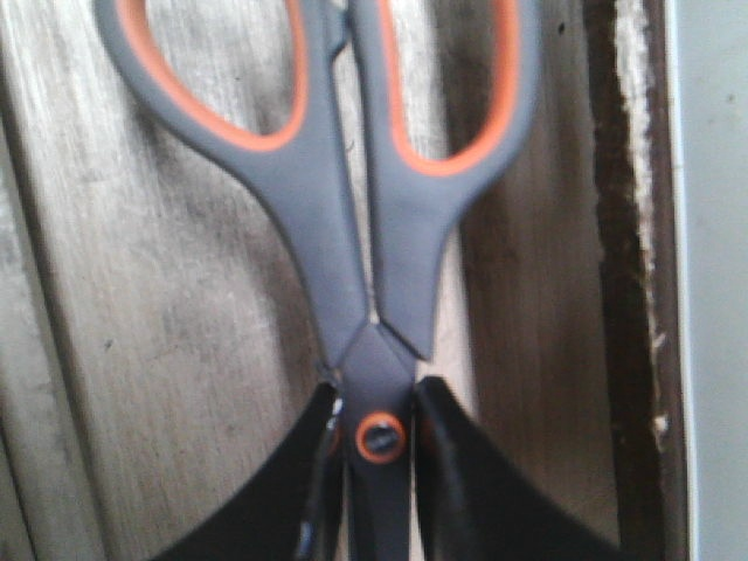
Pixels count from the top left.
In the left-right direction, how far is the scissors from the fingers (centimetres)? About 0.2 cm to the left, I think.
